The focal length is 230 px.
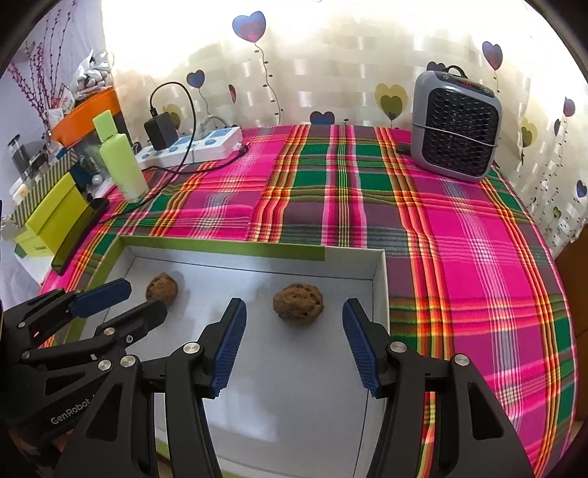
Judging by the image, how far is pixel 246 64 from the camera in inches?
12.28

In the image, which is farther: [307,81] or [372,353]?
[307,81]

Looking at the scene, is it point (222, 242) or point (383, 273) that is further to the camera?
point (222, 242)

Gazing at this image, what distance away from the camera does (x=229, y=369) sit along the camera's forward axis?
82mm

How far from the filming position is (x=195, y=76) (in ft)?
1.16

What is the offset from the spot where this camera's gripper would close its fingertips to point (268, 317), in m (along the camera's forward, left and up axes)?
(0.022, 0.018, -0.012)

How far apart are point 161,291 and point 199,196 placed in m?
0.14

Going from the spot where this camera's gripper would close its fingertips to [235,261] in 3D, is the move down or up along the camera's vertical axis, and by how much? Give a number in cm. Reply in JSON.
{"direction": "up", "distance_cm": 2.5}

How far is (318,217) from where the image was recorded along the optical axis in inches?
8.10

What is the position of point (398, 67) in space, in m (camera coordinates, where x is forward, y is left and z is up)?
(0.271, -0.186, 0.314)

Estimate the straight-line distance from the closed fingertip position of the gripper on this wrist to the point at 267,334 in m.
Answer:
0.03

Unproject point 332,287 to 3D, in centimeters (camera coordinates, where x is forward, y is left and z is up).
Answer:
(15.8, -2.9, -2.9)

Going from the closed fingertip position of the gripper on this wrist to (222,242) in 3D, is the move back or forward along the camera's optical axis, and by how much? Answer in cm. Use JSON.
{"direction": "forward", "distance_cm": 2.5}

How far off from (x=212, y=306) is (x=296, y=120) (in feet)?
1.21

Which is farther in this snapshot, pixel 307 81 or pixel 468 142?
pixel 307 81

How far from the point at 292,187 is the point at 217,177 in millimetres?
108

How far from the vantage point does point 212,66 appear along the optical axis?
1.070 ft

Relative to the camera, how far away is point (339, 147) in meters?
0.30

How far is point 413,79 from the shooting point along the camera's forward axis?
273mm

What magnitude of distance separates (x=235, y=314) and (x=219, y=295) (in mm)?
72

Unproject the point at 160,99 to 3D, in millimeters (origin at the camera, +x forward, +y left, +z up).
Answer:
(385, 313, 350)

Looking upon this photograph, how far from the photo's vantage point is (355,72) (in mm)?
304

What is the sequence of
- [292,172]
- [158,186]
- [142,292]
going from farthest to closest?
[158,186]
[292,172]
[142,292]

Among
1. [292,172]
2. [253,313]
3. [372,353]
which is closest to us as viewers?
[372,353]

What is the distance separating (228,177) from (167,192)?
0.10 meters

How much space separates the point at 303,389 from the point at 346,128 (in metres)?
0.38

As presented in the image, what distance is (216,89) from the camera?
0.37 meters
